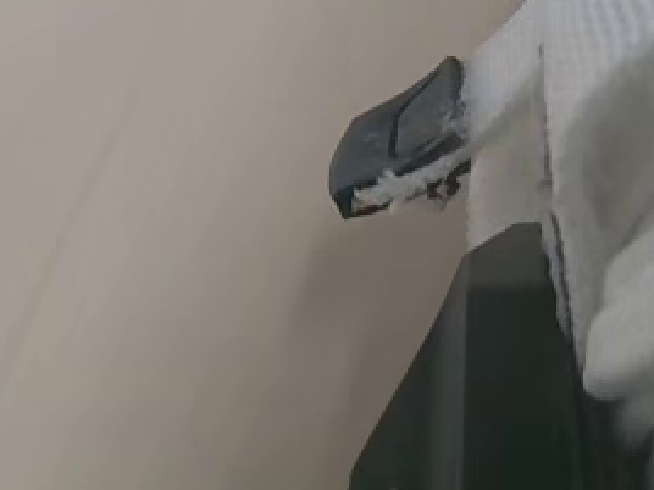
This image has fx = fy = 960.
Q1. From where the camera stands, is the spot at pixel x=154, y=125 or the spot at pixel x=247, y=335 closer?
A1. The spot at pixel x=247, y=335

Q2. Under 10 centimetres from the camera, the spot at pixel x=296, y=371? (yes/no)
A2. No

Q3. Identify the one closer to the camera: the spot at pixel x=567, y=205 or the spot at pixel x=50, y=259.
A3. The spot at pixel x=567, y=205

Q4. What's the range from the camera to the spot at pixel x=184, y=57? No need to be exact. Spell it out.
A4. Twenty-four centimetres

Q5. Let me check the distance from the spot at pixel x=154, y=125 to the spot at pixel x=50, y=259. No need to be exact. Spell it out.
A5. Four centimetres

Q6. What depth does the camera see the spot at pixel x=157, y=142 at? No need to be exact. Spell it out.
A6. Twenty-two centimetres

